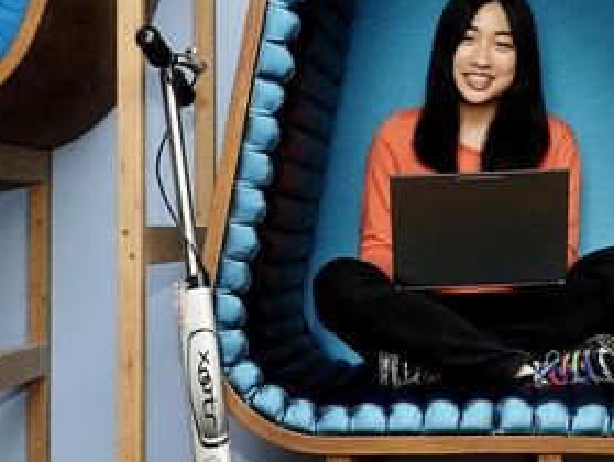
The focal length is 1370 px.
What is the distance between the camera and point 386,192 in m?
2.29

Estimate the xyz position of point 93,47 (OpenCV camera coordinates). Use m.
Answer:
(-0.33, -0.29, 2.15)

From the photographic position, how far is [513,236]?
205 centimetres

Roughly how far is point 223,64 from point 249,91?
593mm

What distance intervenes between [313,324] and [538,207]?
0.55 m

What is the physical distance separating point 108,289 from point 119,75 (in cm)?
69

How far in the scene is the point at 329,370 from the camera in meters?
2.17

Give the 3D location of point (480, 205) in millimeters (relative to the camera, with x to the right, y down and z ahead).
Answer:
(263, -38, 2061)

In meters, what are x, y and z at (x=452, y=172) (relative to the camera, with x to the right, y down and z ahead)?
(0.24, -0.09, 2.21)

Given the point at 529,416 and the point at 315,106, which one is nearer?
the point at 529,416

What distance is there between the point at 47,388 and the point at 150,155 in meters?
0.46

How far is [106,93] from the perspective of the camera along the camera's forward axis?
2342 mm

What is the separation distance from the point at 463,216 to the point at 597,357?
29 cm

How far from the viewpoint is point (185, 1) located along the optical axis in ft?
8.04

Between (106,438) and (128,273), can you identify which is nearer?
(128,273)

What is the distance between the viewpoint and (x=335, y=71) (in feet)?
7.68

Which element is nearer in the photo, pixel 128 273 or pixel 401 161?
pixel 128 273

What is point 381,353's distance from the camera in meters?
2.07

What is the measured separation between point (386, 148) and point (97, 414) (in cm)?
71

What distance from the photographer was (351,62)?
2449 mm

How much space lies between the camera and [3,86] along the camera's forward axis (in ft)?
6.52
